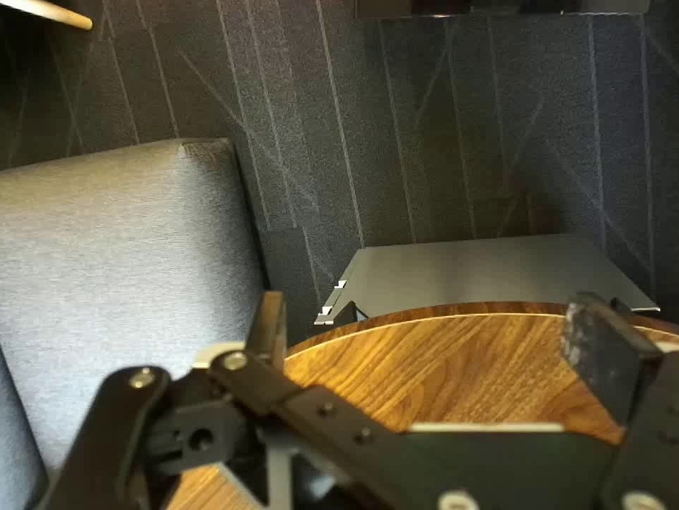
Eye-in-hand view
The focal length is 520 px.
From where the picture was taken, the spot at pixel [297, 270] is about 1.56 m away.
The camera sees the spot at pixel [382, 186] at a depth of 1.44 m.
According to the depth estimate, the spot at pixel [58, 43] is 1.50 m from the camera.
